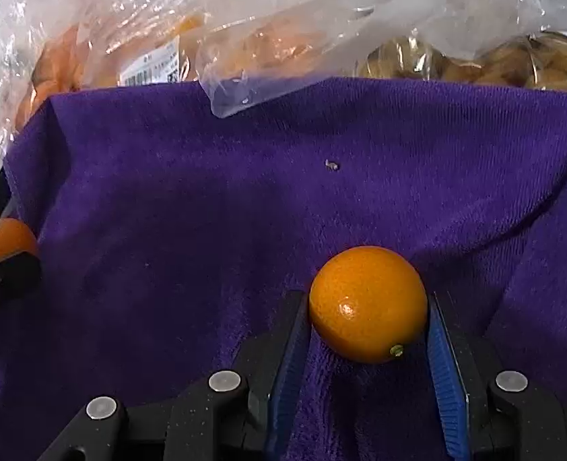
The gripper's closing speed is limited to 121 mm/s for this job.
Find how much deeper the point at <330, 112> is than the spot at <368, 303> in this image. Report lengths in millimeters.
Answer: Around 63 mm, I think.
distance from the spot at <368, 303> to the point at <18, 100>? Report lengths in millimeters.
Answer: ~285 mm
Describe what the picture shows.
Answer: A black and blue gripper has its jaws on either side of an orange citrus fruit on a purple cloth, with clear plastic bags of produce behind.
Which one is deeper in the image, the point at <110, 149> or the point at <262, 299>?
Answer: My answer is the point at <110, 149>.
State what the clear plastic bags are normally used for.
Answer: They are normally used to hold and protect food or other goods.
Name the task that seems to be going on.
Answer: Picking up a fruit
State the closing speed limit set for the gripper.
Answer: 121 mm/s
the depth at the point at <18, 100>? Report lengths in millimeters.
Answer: It's roughly 250 mm from the lens.
